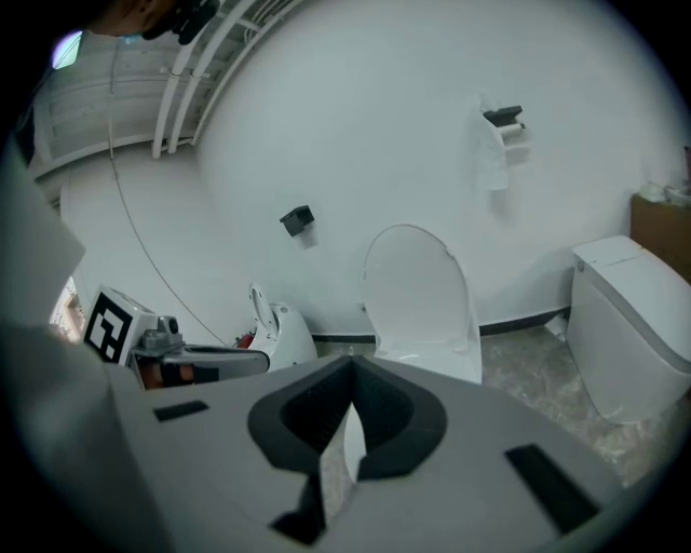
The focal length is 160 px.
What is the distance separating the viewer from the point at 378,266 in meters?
0.562

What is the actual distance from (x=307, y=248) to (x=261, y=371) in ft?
3.328

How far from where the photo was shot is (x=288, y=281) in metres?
1.350

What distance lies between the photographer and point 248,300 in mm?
1671

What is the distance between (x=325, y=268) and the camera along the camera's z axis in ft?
3.637

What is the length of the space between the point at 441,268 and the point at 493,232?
44.1 centimetres

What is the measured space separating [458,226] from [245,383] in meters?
0.858

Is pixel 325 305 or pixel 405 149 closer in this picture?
pixel 405 149

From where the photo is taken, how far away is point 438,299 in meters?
0.483

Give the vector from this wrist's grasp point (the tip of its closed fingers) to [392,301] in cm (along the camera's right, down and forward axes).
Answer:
(15.6, 4.2, 46.2)

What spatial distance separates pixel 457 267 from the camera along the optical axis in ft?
1.413

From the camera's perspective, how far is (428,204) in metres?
0.677

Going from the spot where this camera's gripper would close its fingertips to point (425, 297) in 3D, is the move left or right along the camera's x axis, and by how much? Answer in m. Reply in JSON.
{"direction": "right", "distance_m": 0.253}

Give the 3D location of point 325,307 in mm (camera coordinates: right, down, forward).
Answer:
(-205, 260, 1298)

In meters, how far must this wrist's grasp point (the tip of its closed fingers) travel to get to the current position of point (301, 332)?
1.122

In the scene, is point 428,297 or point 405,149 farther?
point 405,149

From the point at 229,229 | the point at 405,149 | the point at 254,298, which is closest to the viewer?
the point at 405,149

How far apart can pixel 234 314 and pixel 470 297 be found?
1992mm

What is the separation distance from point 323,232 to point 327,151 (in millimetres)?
464

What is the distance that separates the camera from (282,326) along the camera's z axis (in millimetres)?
1002

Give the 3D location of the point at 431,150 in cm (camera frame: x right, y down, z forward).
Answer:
(34.7, -53.8, 56.1)

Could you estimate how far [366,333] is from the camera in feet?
4.062

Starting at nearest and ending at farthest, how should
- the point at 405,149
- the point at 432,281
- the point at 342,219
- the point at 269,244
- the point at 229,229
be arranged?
the point at 432,281
the point at 405,149
the point at 342,219
the point at 269,244
the point at 229,229

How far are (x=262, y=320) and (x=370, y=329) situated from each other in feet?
2.664

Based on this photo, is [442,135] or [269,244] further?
[269,244]

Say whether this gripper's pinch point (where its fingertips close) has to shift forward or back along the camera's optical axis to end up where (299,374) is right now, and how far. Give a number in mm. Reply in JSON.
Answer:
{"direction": "back", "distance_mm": 28}

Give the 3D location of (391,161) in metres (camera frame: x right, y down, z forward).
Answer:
(0.186, -0.525, 0.652)
